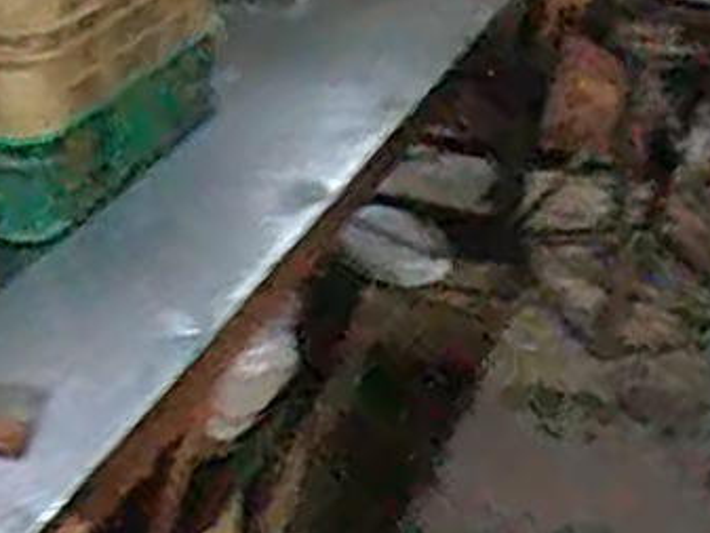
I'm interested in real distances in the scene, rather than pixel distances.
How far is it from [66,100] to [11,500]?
1.959 ft

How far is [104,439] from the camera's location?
118.8cm

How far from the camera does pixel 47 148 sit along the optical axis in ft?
5.052

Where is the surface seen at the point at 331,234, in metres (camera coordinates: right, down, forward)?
(-0.049, -0.064, 2.527)

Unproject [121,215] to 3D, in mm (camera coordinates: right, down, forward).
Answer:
(-333, -73, 1741)

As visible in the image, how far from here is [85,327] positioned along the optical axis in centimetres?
165.9

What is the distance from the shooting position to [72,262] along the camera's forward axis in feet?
5.296

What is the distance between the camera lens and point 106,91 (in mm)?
1588

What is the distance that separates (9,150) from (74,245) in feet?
0.611

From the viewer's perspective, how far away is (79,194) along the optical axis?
5.418 feet

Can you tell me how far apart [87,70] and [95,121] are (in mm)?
77

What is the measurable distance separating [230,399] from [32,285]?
2.839 ft

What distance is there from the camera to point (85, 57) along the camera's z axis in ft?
4.972

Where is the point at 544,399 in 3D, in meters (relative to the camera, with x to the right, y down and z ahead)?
(0.424, 0.301, 2.867)

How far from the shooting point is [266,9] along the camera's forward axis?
2.816 m

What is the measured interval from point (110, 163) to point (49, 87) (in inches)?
7.42

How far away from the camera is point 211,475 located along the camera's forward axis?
6.077 ft
